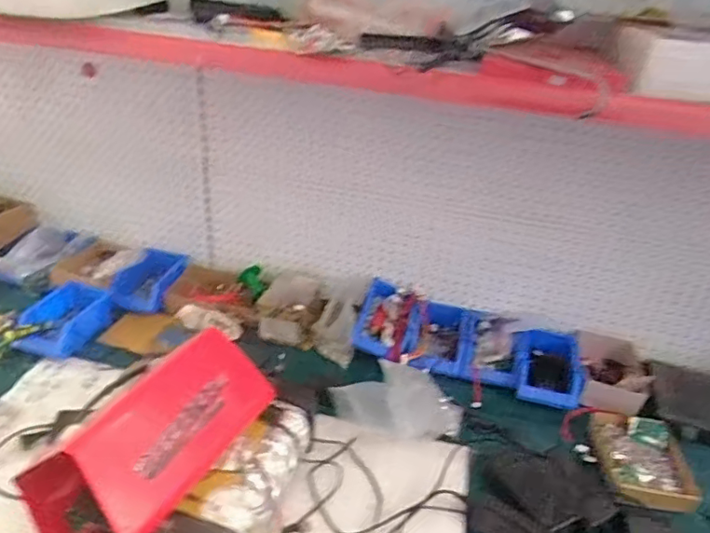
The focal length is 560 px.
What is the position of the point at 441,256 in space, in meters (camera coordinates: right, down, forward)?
(0.192, -0.022, 1.244)

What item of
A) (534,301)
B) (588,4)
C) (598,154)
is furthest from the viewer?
(534,301)

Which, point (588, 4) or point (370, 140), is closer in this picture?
point (588, 4)

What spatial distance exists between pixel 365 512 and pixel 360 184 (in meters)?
0.65

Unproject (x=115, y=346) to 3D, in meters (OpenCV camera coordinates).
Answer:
(-0.517, 0.172, 1.202)

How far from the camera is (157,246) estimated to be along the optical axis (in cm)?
137.5

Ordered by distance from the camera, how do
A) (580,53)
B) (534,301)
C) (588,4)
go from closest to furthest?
(580,53) → (588,4) → (534,301)

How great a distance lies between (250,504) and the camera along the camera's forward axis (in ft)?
2.56

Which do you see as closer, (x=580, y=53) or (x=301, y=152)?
(x=580, y=53)

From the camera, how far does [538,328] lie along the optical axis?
49.46 inches

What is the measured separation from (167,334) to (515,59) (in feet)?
2.89

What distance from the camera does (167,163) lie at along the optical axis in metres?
1.25

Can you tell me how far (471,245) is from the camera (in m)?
1.22

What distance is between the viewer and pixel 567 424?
1079 mm

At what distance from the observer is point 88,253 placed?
1353 millimetres

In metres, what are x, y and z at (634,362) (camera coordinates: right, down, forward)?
(0.639, 0.220, 1.272)

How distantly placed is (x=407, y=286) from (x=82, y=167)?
0.80m

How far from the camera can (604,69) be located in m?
0.76

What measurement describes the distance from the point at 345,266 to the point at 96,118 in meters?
0.65

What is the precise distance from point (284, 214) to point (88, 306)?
0.47 meters

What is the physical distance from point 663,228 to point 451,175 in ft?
1.45

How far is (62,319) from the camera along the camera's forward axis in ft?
3.86
